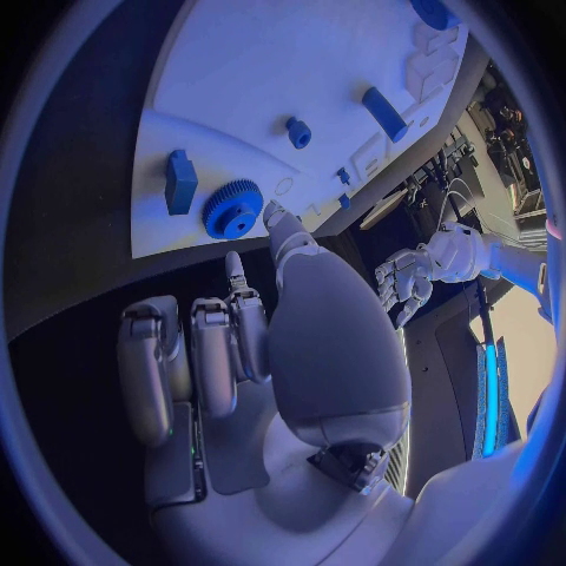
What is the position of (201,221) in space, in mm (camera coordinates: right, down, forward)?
(-76, -49, 142)

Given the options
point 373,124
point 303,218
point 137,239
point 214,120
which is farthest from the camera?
point 303,218

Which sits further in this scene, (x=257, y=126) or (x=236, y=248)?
(x=236, y=248)

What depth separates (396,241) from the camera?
2.07 m

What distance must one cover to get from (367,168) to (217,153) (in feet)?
0.80

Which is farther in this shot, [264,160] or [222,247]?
[222,247]

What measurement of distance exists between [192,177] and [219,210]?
55mm

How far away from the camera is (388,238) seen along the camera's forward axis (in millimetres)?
2177

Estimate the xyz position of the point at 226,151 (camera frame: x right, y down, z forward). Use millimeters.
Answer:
(-36, -73, 92)

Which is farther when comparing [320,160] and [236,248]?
[236,248]

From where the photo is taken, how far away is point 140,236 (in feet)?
0.34

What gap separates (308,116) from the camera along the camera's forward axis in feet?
0.29

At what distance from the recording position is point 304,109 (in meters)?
0.08

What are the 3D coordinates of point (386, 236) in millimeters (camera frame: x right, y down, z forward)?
(1742, -606, 2201)

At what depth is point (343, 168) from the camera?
0.650 ft

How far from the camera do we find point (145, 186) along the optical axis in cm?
7.4

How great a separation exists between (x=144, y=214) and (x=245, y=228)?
0.305 feet

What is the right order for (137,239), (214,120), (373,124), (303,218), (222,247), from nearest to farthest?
(214,120)
(137,239)
(373,124)
(222,247)
(303,218)

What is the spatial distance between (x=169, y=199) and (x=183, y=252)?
0.364ft

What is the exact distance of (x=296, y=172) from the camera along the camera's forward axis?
0.16m

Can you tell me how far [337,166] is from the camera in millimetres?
189

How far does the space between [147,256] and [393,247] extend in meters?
2.83

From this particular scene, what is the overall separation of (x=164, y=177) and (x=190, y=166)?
27 millimetres
